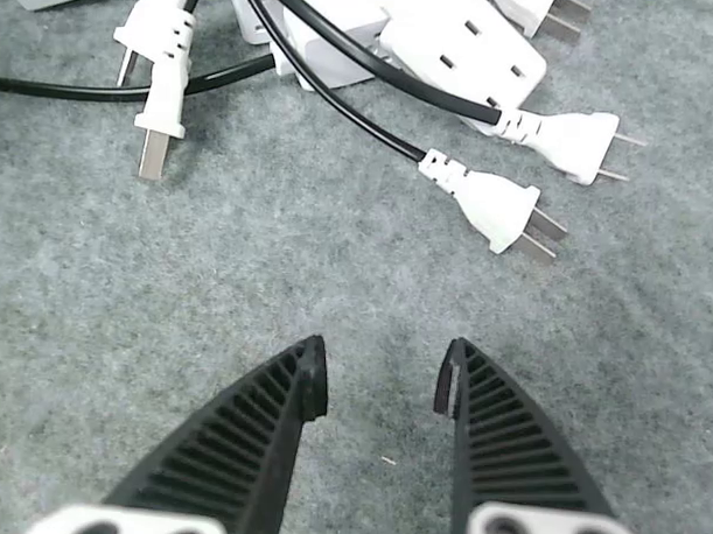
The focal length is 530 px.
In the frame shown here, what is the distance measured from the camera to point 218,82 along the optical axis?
204 mm

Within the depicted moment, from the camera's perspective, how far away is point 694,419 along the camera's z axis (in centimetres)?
17.5

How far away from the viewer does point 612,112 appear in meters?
0.209

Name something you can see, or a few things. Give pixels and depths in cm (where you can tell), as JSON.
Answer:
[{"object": "white plug", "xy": [494, 206], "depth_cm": 18.3}, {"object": "black cord", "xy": [335, 100]}, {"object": "white outlet socket", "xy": [458, 42], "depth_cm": 19.7}]

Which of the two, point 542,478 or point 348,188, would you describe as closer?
point 542,478

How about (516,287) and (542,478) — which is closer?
(542,478)

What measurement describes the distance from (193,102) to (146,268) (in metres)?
0.071

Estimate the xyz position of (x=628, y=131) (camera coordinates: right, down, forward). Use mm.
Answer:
(106, -53, 207)

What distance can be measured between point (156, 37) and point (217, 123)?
0.036m

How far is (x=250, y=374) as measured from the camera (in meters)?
0.112

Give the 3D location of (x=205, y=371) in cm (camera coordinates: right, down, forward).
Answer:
(-5.0, 3.5, 17.7)

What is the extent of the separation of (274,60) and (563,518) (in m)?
0.184

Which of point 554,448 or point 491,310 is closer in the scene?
point 554,448

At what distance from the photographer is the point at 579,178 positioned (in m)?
0.196

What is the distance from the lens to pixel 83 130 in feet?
0.675

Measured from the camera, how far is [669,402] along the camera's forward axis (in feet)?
0.578

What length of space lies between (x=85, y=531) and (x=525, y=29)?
0.218 meters

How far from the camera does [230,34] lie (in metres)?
0.221
